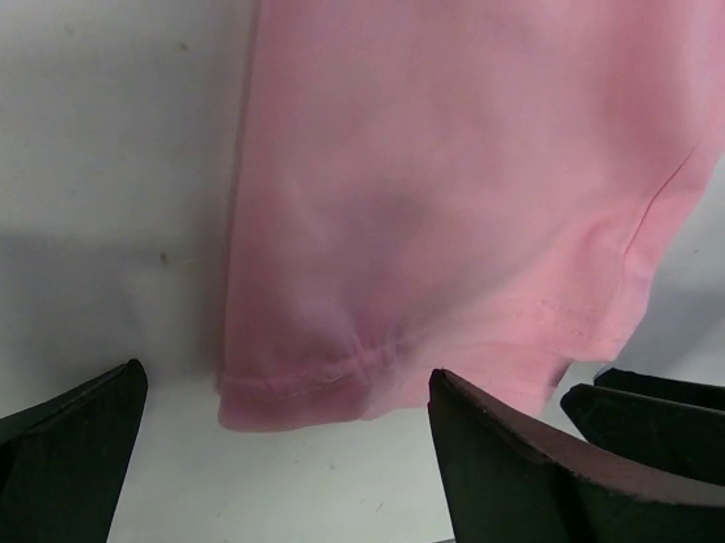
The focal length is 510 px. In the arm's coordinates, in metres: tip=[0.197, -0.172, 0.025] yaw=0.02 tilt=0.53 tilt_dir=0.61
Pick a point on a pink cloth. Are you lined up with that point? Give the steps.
Pink cloth: pixel (473, 175)
Where the gripper would land: (263, 347)
Offset right in the image ≈ 0.072 m
Offset up in the image ≈ 0.046 m
Image right, in the arm's axes = (cos(yaw), sin(yaw)) = (cos(0.02), sin(0.02)) = (1.000, 0.020)
Image up, in the arm's axes = (-sin(yaw), cos(yaw)) = (-0.020, 1.000)
Move = offset right * image right + offset up * image up = 0.072 * (1.000, 0.020) + 0.046 * (-0.020, 1.000) = (0.071, 0.047) m
New position = tip + move = (0.197, -0.172) + (0.071, 0.047) = (0.268, -0.125) m
Length of the move = sqrt(0.071^2 + 0.047^2) = 0.085 m
Lined up (within 0.02 m)? 0.085 >= 0.02, so no
